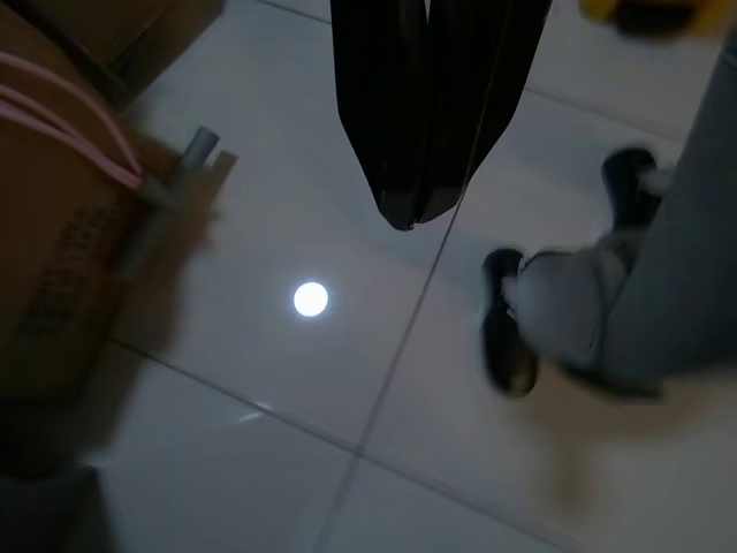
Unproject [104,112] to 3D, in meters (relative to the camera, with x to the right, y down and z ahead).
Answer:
(-0.263, -0.170, 0.447)

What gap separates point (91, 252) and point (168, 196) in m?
0.12

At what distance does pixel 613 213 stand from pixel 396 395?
0.39m

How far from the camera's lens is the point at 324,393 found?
0.62 meters

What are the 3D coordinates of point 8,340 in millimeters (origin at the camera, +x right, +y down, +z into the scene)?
(-372, 59, 463)

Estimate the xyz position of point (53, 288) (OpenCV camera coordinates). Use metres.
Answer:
(-0.342, 0.006, 0.487)

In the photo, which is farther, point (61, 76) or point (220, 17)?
point (220, 17)

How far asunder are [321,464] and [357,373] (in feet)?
0.44

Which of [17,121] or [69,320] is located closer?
[17,121]

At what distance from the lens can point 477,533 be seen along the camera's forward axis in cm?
58.6

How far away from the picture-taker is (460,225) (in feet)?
2.11

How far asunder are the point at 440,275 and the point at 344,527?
1.181 feet

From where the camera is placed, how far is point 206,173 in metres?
0.66

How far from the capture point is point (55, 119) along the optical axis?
39.9 cm

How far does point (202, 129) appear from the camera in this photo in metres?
0.61

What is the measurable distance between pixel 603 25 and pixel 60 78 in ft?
2.33

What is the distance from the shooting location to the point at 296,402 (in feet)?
2.06

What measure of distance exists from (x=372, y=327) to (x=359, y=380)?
0.07 meters

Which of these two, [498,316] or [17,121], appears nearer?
[17,121]

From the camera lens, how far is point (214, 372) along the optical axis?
0.65 meters

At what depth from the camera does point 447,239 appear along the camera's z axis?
64.2cm
